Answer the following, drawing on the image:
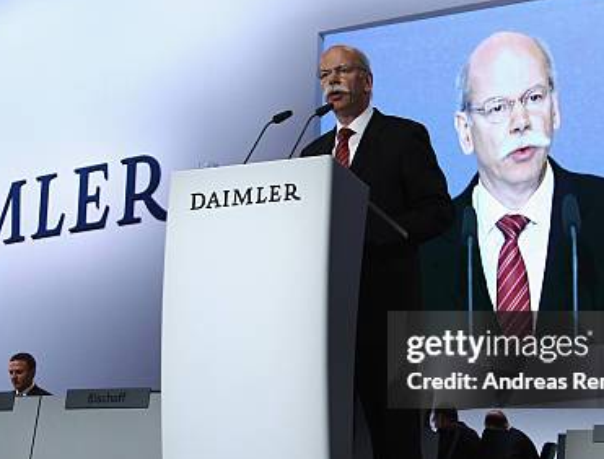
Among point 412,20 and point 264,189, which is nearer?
point 264,189

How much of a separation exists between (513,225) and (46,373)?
3.43m

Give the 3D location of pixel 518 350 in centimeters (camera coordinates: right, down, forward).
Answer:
(116, 65, 652)

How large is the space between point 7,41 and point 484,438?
4715 mm

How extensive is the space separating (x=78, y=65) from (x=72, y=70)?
0.06m

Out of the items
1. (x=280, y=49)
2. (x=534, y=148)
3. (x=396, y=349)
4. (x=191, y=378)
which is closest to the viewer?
(x=191, y=378)

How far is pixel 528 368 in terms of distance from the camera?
654 centimetres

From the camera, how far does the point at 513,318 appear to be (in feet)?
21.2

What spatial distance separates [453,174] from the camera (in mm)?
6609

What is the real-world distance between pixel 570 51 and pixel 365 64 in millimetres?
3932

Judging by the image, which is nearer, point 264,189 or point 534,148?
point 264,189

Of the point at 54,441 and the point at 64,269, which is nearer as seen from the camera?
the point at 54,441

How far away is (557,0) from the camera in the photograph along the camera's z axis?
6.71 m

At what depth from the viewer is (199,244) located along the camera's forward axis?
101 inches

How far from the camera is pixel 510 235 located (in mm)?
6504

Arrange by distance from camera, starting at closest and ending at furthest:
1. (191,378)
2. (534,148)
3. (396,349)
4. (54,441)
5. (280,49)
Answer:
(191,378)
(396,349)
(54,441)
(534,148)
(280,49)

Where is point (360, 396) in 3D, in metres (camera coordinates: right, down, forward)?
(0.13, 0.37, 2.68)

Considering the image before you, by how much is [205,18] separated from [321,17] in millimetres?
869

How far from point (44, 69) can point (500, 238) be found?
3.69 meters

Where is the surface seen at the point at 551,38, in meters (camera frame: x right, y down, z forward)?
(1.35, -1.04, 6.60)

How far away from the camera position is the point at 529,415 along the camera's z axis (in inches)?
265

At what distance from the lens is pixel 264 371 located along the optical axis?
2.45 metres

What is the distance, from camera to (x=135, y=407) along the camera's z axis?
4952mm
